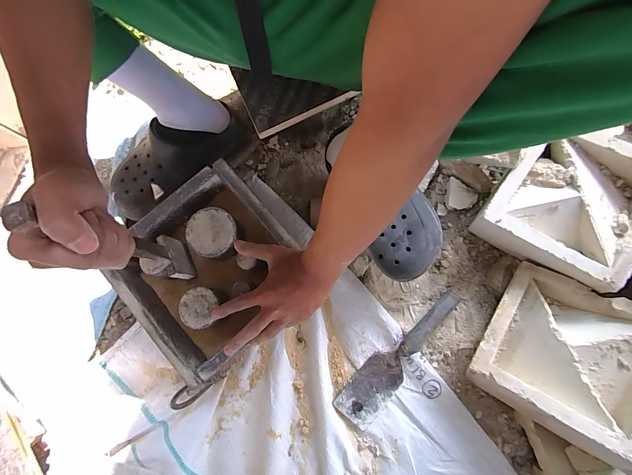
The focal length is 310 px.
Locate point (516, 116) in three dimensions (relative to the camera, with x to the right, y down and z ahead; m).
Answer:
(0.123, -0.074, 0.193)

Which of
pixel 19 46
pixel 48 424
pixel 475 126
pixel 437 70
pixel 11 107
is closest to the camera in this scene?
pixel 437 70

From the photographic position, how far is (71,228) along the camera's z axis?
0.22 meters

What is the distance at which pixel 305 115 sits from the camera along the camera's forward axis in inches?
19.24

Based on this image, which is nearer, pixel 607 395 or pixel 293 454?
pixel 607 395

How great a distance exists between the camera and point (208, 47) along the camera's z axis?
1.301 ft

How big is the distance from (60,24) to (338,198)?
287 millimetres

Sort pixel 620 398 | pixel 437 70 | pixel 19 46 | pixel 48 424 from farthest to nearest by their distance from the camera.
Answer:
pixel 48 424, pixel 620 398, pixel 19 46, pixel 437 70

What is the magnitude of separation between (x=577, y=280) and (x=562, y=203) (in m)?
0.12

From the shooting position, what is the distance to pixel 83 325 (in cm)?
57.1

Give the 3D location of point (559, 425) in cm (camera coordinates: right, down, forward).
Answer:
(32.1, 24.7, 41.4)

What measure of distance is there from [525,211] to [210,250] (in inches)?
19.01

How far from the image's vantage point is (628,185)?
0.49m

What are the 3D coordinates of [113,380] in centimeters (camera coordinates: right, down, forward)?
(-34.2, 24.1, 53.1)

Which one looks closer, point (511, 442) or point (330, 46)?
point (330, 46)

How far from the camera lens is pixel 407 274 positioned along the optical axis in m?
0.46

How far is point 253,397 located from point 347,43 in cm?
52.9

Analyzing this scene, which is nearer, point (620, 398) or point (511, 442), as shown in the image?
point (620, 398)

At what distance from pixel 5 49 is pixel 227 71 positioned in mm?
450

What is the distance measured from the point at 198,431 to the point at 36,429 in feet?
0.79

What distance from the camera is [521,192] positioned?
1.637ft

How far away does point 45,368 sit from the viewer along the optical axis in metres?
0.53

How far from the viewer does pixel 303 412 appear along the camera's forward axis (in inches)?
20.52
